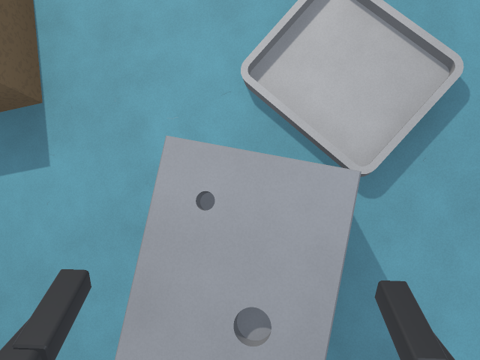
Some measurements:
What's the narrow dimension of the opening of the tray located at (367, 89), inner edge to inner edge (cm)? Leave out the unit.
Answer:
7
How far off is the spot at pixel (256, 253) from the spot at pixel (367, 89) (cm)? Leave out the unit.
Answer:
12
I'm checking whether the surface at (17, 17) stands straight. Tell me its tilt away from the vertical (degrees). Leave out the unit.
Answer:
0
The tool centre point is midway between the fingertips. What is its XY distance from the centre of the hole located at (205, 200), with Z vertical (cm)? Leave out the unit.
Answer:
3
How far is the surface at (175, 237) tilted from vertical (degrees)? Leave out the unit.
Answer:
90
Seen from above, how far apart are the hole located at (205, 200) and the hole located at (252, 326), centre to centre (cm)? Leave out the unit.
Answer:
4
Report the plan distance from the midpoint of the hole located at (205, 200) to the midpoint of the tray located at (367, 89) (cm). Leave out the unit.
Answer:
9
